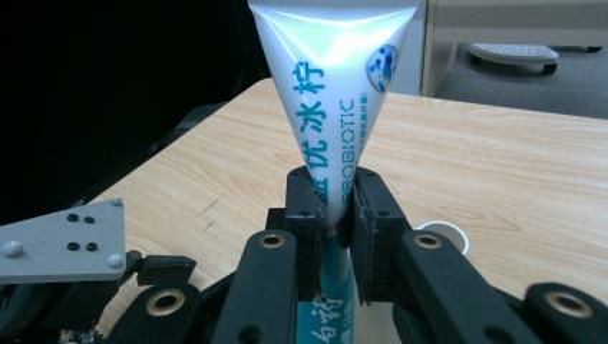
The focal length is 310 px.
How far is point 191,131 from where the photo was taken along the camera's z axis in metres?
0.459

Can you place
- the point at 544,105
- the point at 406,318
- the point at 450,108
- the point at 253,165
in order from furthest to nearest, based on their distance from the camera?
the point at 544,105, the point at 450,108, the point at 253,165, the point at 406,318

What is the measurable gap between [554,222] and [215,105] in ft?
5.326

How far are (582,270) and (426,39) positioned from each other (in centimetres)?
126.4

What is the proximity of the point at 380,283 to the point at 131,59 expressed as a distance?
1.444 meters

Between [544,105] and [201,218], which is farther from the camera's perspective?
[544,105]

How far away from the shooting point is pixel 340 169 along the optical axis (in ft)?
0.286

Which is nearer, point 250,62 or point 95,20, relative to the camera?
point 95,20

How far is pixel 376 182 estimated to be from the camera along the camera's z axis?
94 mm

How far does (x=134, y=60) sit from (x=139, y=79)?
7.8 centimetres

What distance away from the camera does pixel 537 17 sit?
1.047m

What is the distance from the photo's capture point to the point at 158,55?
132.7 cm

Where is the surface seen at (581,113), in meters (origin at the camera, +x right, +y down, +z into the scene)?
(1.132, -0.239, 1.253)

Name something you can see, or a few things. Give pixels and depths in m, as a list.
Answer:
- soft silvery-white toothpaste tube [330, 108]: 0.077 m

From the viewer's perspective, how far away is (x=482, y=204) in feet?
0.893

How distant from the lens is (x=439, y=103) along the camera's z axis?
0.405 m

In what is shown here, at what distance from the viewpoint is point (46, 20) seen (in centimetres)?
99.0

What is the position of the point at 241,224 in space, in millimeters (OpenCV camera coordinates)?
(-59, 50, 300)
